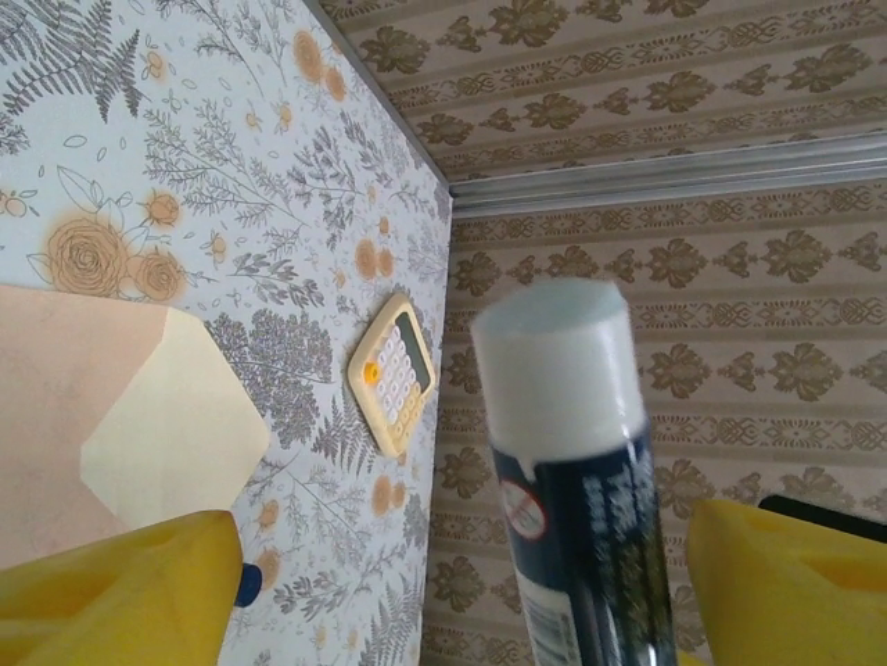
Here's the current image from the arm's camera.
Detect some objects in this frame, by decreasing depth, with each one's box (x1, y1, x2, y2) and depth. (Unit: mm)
yellow calculator: [348, 294, 435, 458]; 521 mm
beige paper envelope: [0, 287, 269, 569]; 279 mm

